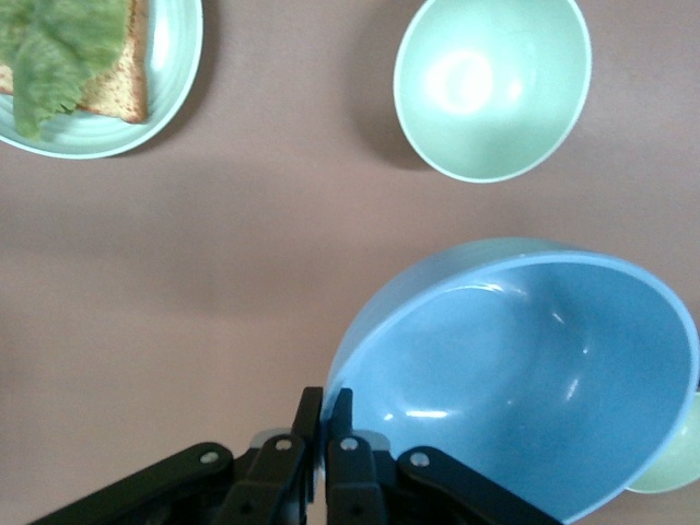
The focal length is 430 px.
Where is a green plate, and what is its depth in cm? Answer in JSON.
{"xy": [164, 77], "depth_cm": 30.5}
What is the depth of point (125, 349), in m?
0.40
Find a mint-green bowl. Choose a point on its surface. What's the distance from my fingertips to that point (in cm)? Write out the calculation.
Where the fingertips would meet: pixel (326, 427), depth: about 16.4 cm
Mint-green bowl: pixel (492, 85), depth: about 32.6 cm
Forward = object depth - fingertip depth = 32.6 - 16.4 = 16.2 cm
Right of the fingertips: about 11.8 cm
Down from the fingertips: about -20.3 cm
Straight-line distance = sqrt(forward^2 + right^2 + down^2) = sqrt(16.2^2 + 11.8^2 + (-20.3)^2) = 28.5 cm
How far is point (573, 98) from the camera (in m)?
0.30
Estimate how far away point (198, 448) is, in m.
0.11
